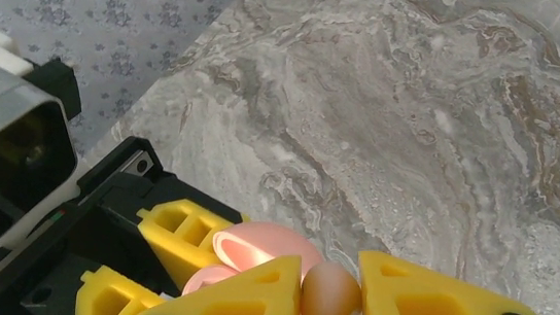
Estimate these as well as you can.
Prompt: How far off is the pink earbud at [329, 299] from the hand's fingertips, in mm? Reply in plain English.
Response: Right now, the pink earbud at [329, 299] is 8 mm from the gripper tips.

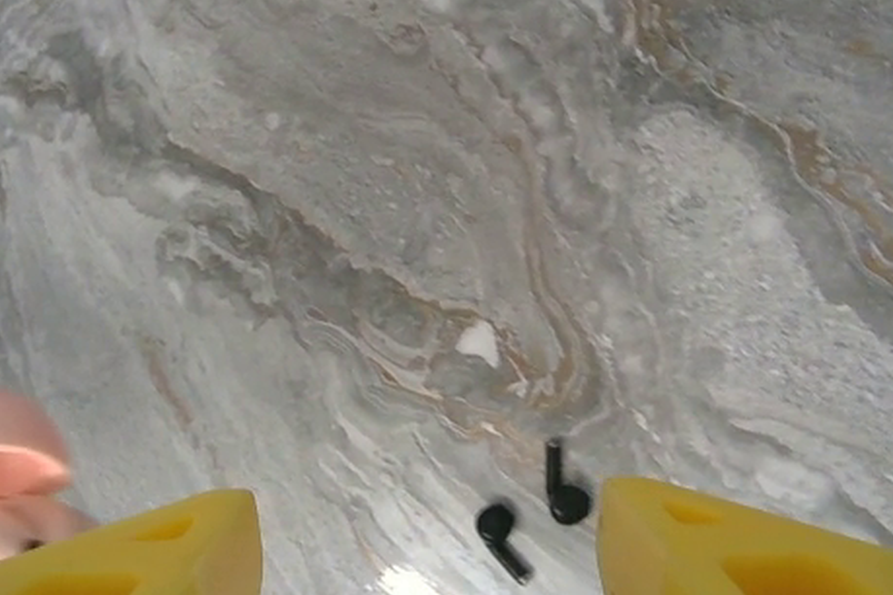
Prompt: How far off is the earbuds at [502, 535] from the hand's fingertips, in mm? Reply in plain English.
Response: Right now, the earbuds at [502, 535] is 242 mm from the gripper tips.

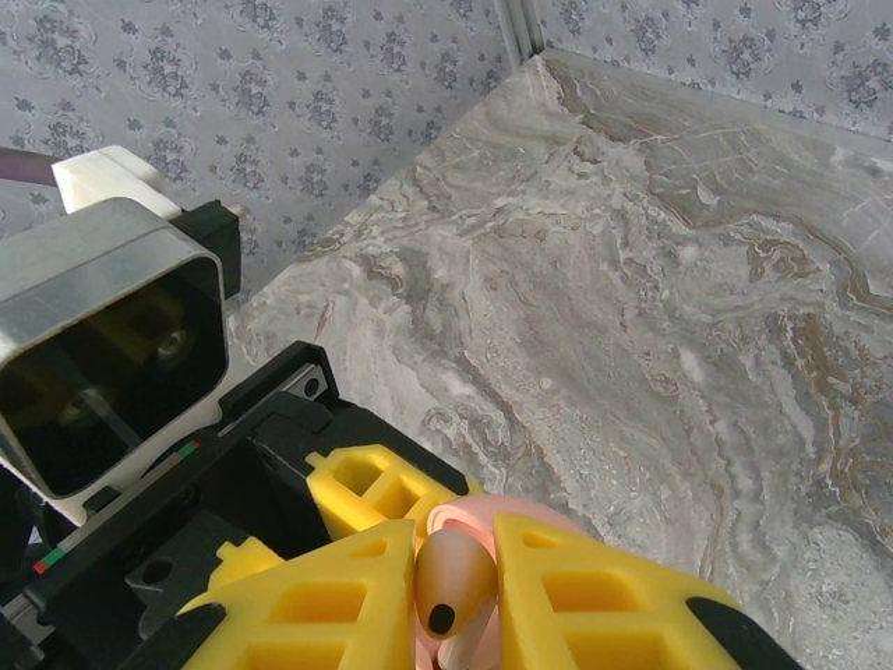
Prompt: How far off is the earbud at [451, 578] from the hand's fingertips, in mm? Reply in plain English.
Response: Right now, the earbud at [451, 578] is 11 mm from the gripper tips.

